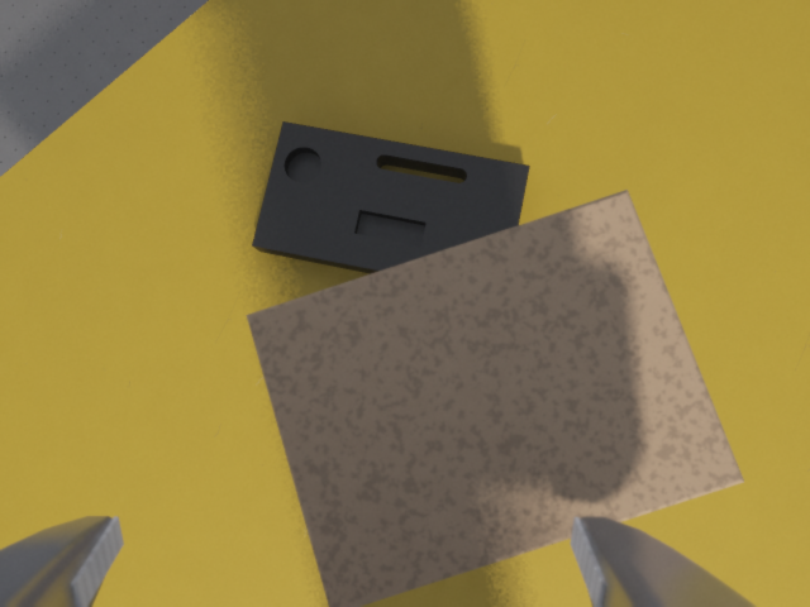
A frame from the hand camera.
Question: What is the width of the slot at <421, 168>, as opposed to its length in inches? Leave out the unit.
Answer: 0.3

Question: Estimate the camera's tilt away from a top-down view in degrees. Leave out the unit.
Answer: 9

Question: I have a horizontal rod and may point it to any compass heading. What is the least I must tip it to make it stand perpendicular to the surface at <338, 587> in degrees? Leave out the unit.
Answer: 90

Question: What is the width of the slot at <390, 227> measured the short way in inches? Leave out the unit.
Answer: 0.6

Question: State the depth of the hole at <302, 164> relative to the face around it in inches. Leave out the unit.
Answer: 0.3

